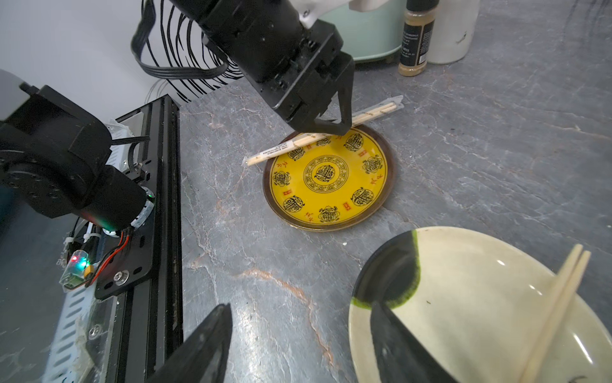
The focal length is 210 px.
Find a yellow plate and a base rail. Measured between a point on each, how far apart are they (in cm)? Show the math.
Yellow plate: at (327, 199), depth ≈ 23.8 cm
Base rail: at (168, 217), depth ≈ 28.4 cm
Difference in the image plane ≈ 20.7 cm
Depth difference = 28.4 - 23.8 = 4.6 cm
Distance = sqrt(difference in the image plane^2 + depth difference^2) = sqrt(20.7^2 + 4.6^2) = 21.2 cm
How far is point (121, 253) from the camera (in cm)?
25.7
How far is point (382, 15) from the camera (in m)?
0.292
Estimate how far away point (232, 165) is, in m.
0.314
